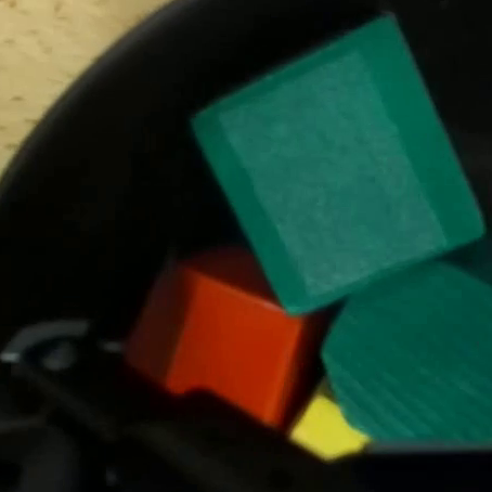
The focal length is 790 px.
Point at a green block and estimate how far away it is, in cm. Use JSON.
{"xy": [323, 140], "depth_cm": 12.7}
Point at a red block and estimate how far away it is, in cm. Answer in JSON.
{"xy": [217, 340], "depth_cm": 14.8}
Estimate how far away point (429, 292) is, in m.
0.14
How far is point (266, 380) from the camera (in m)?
0.15
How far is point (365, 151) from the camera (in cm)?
12.8
